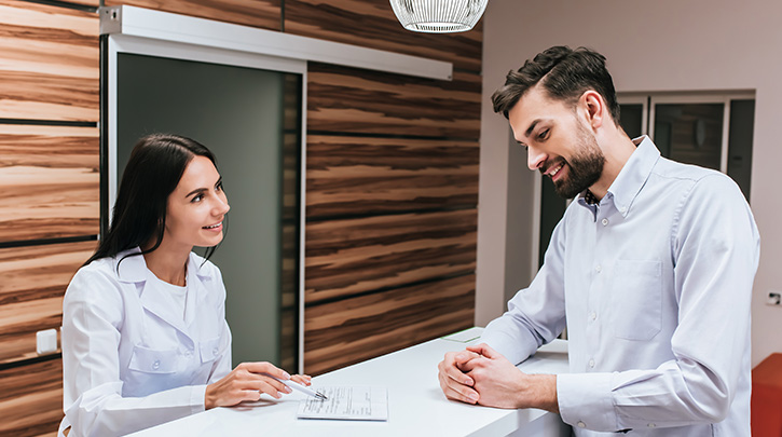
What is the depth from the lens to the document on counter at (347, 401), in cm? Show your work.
Edge pixels: (300, 403), (388, 404)
Actual size across the view ≈ 20.1 cm
Size in pixels = √((388 - 300)² + (404 - 403)²) = 88 px
Focal length ≈ 700 px
Distance from the camera = focal length × actual size / size in pixels = 700 × 20.1 / 88 = 159.9 cm
